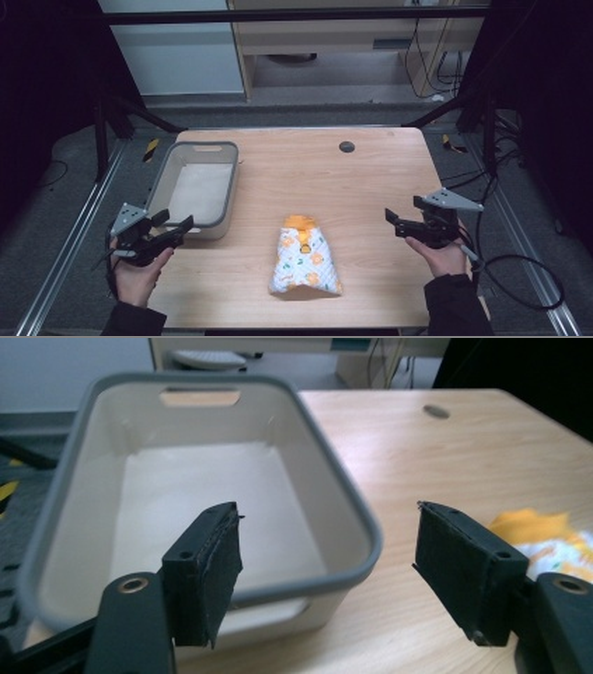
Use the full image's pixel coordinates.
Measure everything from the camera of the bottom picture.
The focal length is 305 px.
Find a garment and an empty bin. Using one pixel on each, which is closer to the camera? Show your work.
Garment: pixel (546, 537), depth ≈ 24.9 cm
Empty bin: pixel (349, 499), depth ≈ 22.0 cm
Comparison: 22.0 < 24.9
Answer: empty bin
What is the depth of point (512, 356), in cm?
103.9
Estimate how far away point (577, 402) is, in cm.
89.6
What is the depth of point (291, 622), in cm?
20.1
